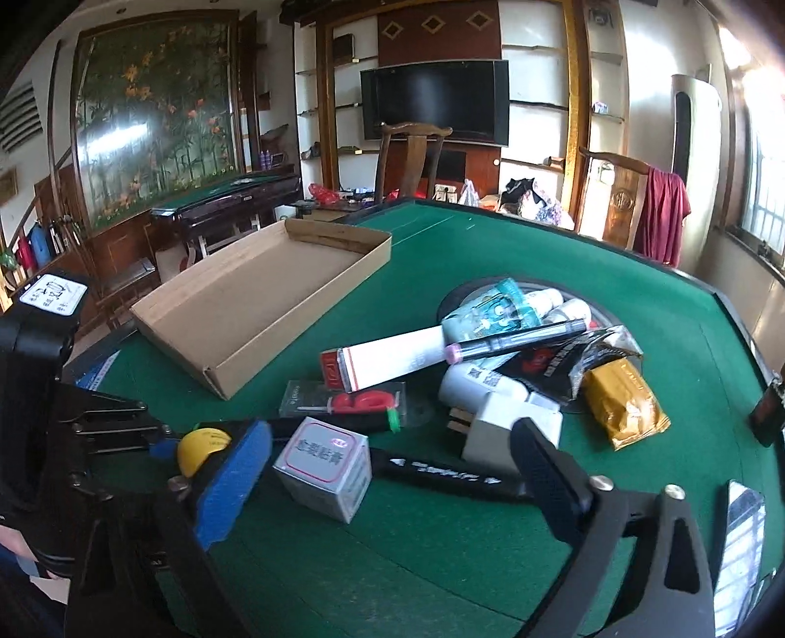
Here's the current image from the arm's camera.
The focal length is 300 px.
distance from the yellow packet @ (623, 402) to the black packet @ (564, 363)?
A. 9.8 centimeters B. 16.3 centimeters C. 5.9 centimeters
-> C.
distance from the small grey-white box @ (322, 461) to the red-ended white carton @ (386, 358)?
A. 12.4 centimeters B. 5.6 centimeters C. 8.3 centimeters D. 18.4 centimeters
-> C.
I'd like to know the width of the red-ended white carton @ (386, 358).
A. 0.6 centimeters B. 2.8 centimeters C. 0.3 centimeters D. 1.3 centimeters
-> B.
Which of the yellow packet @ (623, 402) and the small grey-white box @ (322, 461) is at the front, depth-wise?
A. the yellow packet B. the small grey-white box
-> B.
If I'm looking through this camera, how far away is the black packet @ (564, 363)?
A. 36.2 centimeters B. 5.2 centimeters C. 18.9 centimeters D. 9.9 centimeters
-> C.
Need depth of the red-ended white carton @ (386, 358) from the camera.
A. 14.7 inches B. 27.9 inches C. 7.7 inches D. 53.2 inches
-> C.
